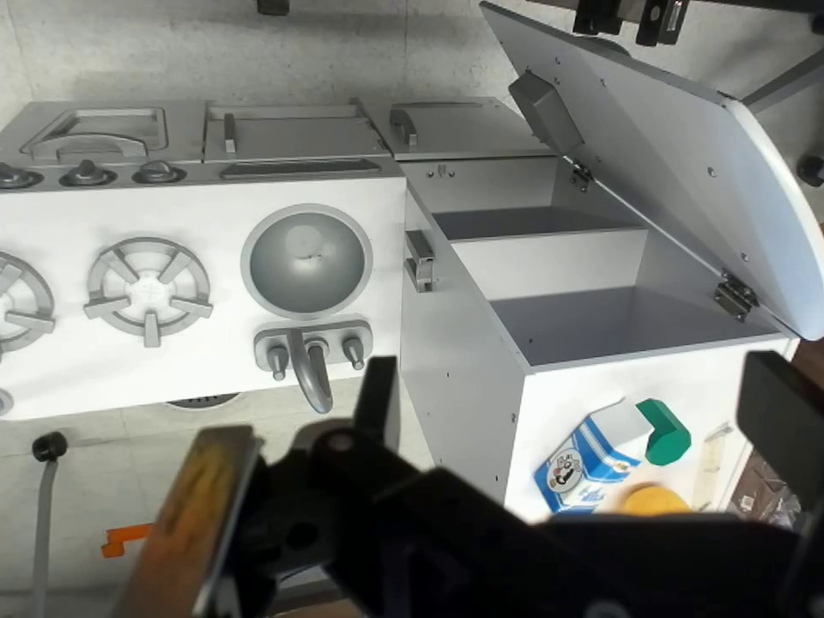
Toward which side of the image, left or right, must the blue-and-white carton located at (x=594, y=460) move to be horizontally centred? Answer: left
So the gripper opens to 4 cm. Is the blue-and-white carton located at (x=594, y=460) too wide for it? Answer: yes
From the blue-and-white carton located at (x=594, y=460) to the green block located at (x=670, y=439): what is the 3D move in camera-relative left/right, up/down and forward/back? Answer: right: 6 cm, up: 1 cm, forward: 1 cm
